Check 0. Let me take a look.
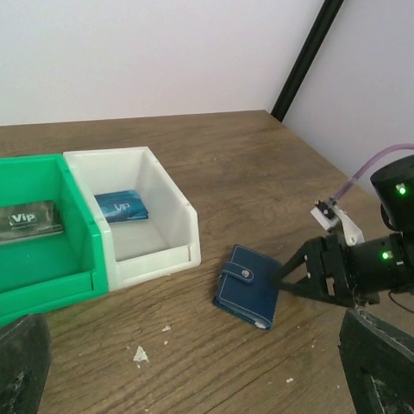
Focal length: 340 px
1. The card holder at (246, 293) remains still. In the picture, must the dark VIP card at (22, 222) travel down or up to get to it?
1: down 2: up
1
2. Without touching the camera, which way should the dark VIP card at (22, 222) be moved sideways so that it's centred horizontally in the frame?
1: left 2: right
2
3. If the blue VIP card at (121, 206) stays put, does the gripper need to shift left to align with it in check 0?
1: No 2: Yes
2
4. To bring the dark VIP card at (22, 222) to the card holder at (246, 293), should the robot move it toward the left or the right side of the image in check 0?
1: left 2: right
2
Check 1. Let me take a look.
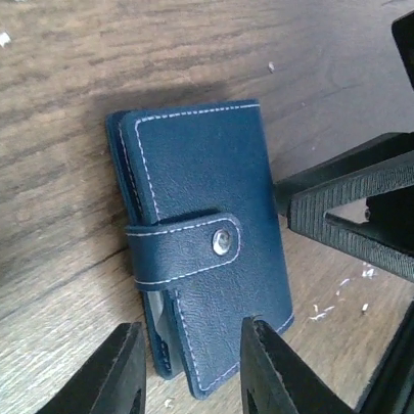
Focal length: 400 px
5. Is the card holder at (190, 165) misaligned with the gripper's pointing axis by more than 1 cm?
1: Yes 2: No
1
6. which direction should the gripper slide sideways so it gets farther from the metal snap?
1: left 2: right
1
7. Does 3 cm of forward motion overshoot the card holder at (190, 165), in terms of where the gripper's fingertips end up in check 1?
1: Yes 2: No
2
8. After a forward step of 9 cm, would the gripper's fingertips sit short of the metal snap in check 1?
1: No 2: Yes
1
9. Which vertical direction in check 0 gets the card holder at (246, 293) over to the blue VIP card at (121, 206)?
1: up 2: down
1
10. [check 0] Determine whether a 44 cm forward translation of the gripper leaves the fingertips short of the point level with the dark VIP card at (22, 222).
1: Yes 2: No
2
